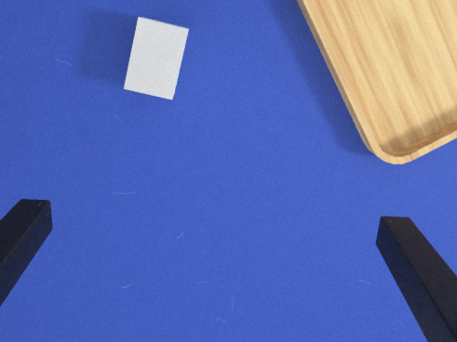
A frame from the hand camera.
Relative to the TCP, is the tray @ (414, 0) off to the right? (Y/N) Y.
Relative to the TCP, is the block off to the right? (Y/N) N.
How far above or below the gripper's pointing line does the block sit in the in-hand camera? Up: 1.8 cm.
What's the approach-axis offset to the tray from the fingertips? Approximately 22.5 cm.
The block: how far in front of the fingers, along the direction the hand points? Approximately 18.1 cm.
